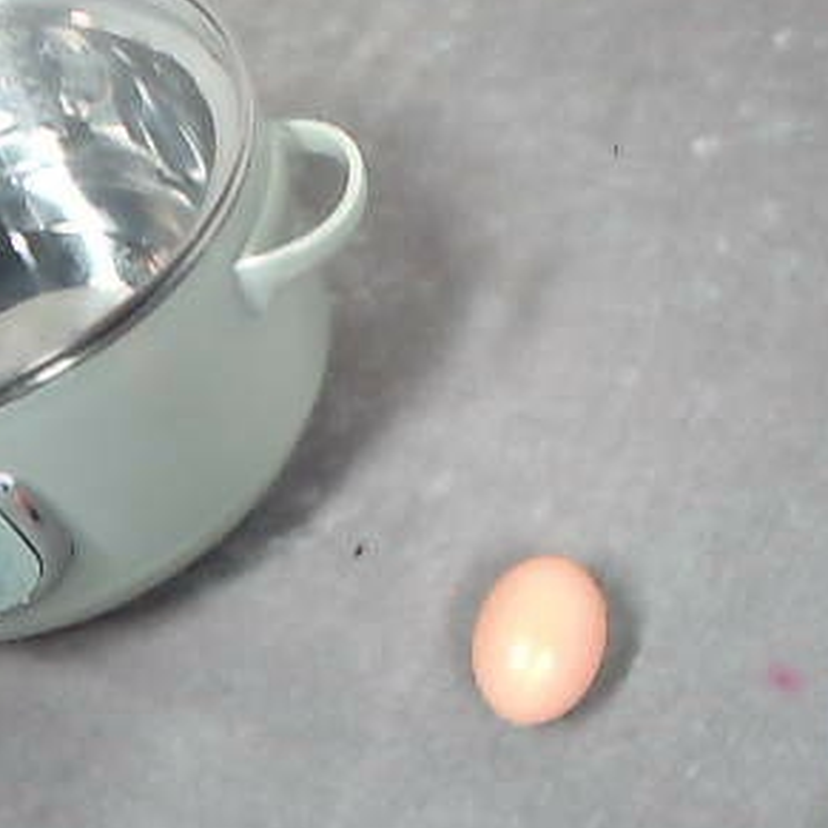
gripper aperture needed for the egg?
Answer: ~4.5 centimeters
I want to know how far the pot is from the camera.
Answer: ~42.1 centimeters
